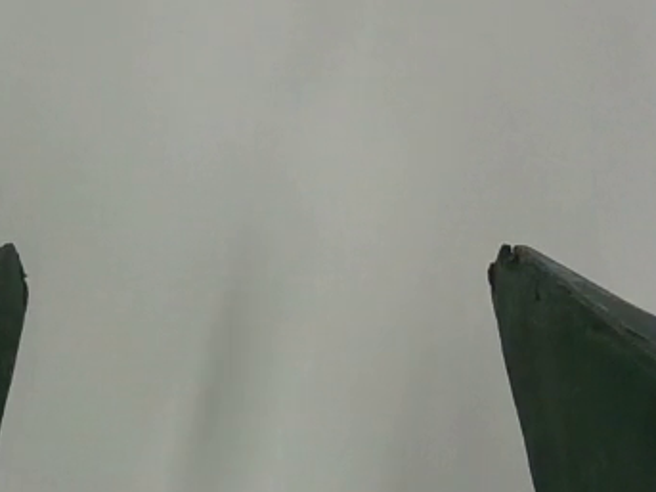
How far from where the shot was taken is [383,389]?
0.337m

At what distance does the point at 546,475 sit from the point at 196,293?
212mm

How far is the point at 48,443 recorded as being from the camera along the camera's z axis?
0.290 meters

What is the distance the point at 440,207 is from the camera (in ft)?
1.214

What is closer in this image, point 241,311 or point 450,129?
point 241,311

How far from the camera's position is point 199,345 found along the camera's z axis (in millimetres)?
317

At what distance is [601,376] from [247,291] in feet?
0.764

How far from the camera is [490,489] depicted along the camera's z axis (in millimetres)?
340

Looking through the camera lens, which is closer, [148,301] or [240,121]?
[148,301]

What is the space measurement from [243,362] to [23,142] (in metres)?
0.122

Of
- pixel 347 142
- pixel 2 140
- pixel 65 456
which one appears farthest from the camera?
pixel 347 142

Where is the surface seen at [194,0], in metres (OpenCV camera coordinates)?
(-0.061, -0.110, 0.361)

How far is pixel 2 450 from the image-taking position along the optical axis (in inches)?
11.20

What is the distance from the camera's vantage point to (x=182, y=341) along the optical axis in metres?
0.315

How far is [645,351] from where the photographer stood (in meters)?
0.098

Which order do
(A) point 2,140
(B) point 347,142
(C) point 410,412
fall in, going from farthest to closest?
(B) point 347,142
(C) point 410,412
(A) point 2,140

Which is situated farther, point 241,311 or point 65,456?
point 241,311

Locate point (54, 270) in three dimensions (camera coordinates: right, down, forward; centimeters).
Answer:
(-10.4, 0.9, 30.7)

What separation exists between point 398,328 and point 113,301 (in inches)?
4.56

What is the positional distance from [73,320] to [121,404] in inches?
1.40

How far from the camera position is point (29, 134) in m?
0.319

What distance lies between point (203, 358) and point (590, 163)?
21.0cm

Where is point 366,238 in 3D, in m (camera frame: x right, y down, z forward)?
(0.015, -0.004, 0.354)
